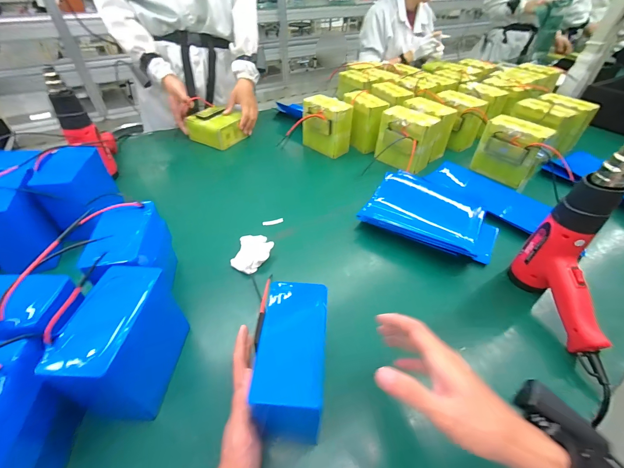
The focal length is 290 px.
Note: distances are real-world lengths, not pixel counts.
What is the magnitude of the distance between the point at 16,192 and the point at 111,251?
0.895 feet

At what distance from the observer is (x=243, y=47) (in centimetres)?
91.6

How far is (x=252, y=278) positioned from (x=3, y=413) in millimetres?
340

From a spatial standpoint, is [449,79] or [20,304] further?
[449,79]

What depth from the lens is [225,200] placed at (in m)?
0.70

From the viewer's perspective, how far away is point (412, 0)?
1344mm

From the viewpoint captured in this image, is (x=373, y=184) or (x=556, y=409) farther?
(x=373, y=184)

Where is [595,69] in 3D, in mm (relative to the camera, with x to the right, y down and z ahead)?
(1080, -629, 1100)

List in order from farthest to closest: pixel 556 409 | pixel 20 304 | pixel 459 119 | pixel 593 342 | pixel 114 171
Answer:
pixel 459 119 > pixel 114 171 > pixel 593 342 > pixel 20 304 > pixel 556 409

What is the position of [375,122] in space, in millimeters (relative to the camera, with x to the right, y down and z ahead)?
(183, -323, 833)

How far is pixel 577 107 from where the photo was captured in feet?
2.72

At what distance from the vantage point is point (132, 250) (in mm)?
409

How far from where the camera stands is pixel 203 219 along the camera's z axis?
0.64 m

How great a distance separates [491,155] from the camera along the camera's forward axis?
78.2 centimetres

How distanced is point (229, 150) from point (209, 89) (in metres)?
0.27

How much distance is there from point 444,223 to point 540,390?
44.5 cm

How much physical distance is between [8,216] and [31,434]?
1.242ft

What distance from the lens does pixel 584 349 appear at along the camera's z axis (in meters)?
0.42

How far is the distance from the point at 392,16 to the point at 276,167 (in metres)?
1.10

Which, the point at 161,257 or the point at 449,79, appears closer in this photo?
the point at 161,257

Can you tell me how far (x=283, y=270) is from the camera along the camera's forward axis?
56.7cm

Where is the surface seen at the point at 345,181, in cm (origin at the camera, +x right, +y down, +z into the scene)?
(9.1, -14.5, 79.1)

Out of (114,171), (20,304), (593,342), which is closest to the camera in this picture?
(20,304)
